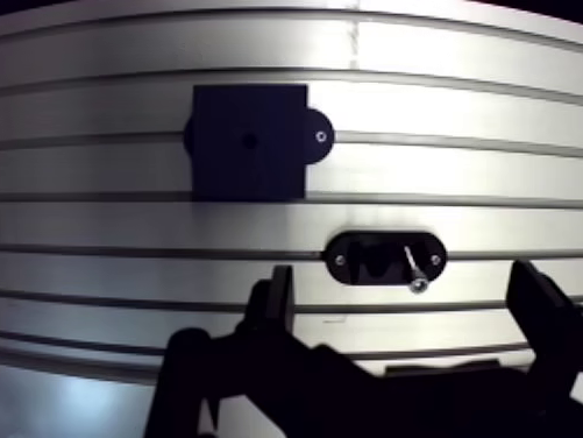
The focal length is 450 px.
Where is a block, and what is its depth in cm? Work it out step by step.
Position in the image: (230, 169)
Endpoints: (249, 86), (249, 200)
Apparent size = 200 - 86 = 114 px
Actual size ≈ 7.4 cm
Distance = focal length · actual size / apparent size = 450 · 7.4 / 114 = 29.2 cm
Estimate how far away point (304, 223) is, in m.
0.37
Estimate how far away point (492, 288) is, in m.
0.40
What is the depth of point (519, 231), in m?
0.38
